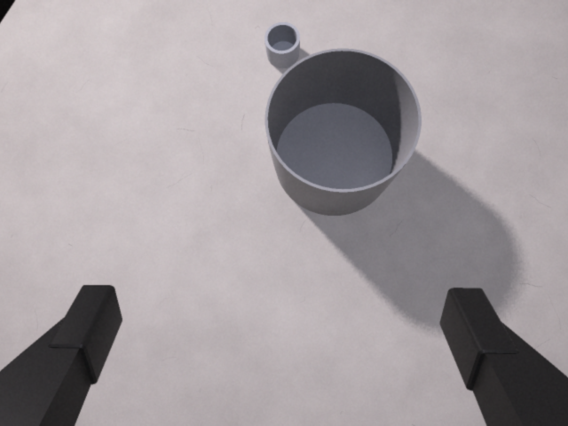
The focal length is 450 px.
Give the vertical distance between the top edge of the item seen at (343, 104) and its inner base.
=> 7.6 cm
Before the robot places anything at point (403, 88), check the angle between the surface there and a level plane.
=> 89 deg
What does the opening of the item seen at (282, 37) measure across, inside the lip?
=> 2.5 cm
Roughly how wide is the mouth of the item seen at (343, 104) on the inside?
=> 10.2 cm
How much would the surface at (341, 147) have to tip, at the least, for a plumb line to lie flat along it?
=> 90 deg
